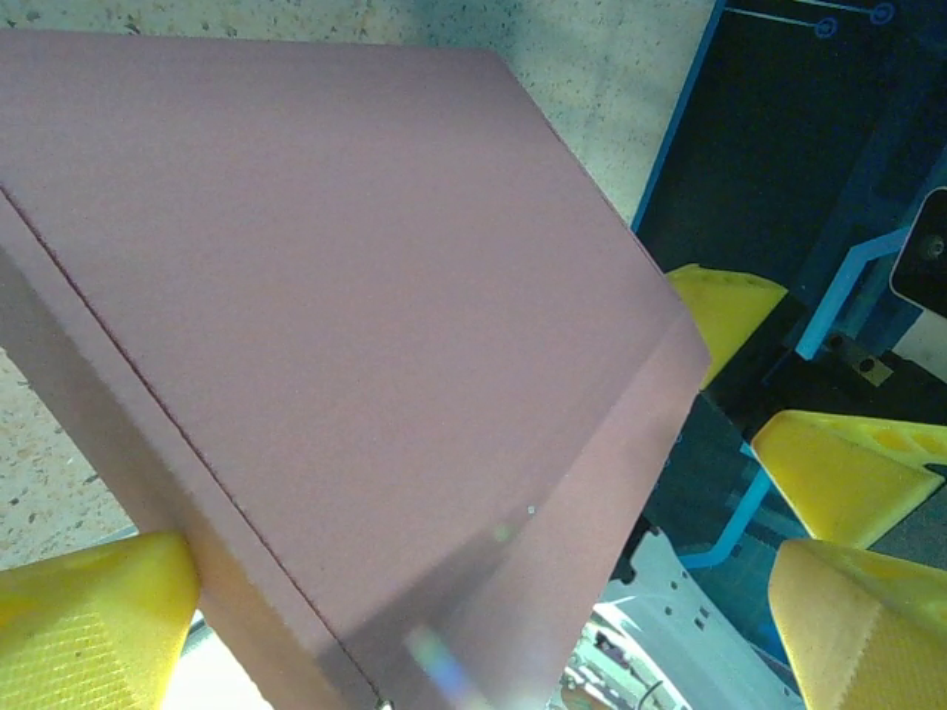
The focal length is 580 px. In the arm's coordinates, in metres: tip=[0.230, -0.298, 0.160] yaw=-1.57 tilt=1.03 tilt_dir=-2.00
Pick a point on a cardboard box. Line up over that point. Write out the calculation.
Cardboard box: pixel (344, 324)
Spot straight below the gripper: (411, 520)
Error right in the image ~ 0.019 m (measured parallel to the ground, though from here the point appears left of the landing spot)
Error up in the image ~ 0.015 m
Image right, in the arm's axes = (cos(yaw), sin(yaw)) = (cos(-1.57), sin(-1.57)) = (0.001, -1.000)
Image up, in the arm's axes = (-sin(yaw), cos(yaw)) = (1.000, 0.001)
Move = error right * image right + error up * image up = 0.019 * (0.001, -1.000) + 0.015 * (1.000, 0.001) = (0.015, -0.019) m
New position = tip + move = (0.230, -0.298) + (0.015, -0.019) = (0.245, -0.317) m
Length of the move = sqrt(0.015**2 + (-0.019)**2) = 0.024 m
Lined up before moving (within 0.02 m)? 0.024 >= 0.02, so no
